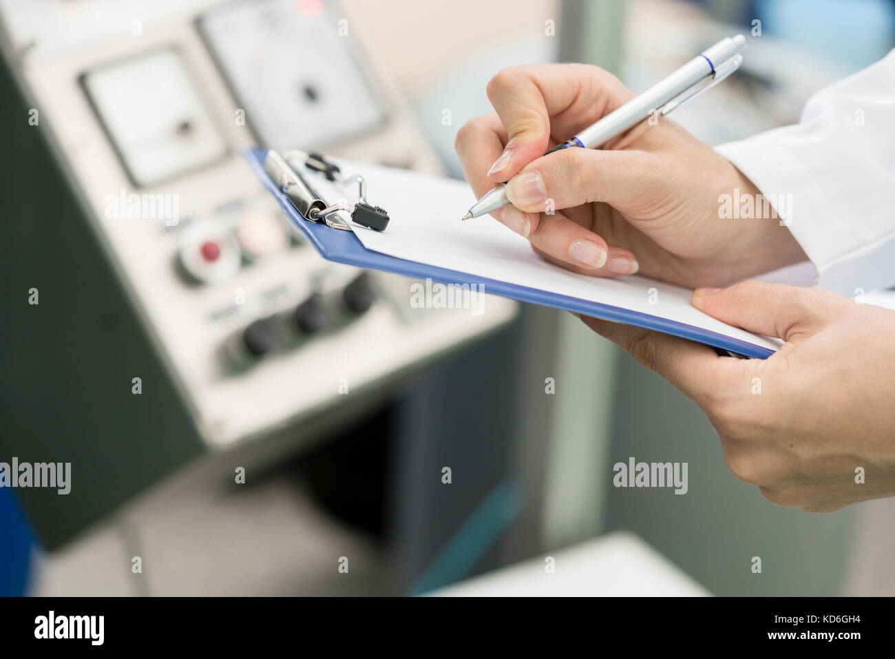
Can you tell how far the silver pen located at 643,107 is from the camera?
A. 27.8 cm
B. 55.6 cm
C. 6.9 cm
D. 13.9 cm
B.
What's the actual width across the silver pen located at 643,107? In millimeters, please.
10 mm
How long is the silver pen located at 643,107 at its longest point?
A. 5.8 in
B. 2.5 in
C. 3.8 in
A.
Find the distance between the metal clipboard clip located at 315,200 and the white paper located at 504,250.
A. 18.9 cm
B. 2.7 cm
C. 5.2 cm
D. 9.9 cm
D.
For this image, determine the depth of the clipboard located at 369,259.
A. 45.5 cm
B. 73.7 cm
A.
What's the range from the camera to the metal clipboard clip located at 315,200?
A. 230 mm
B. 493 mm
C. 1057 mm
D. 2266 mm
B.
